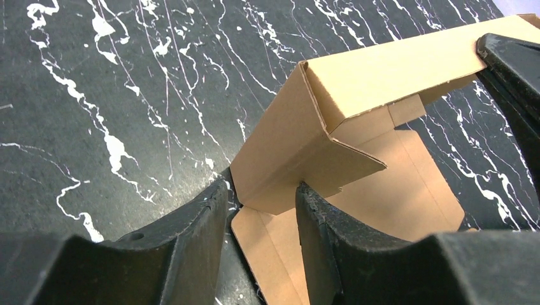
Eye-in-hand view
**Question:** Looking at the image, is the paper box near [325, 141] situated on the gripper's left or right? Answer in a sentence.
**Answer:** The paper box near [325, 141] lies to the gripper's right.

